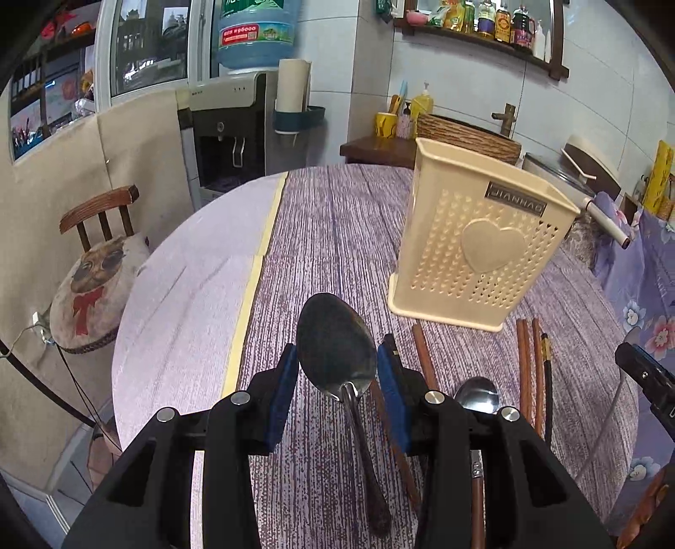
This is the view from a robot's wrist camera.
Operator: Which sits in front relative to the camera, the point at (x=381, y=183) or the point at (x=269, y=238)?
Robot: The point at (x=269, y=238).
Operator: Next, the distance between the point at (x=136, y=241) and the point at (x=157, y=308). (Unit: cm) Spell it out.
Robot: Forty-three centimetres.
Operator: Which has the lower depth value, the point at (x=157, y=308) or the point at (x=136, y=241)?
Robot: The point at (x=157, y=308).
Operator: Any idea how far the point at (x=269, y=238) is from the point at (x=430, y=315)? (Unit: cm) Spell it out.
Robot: Twenty-two centimetres.
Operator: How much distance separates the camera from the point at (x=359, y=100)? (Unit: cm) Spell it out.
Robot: Seventy-four centimetres.
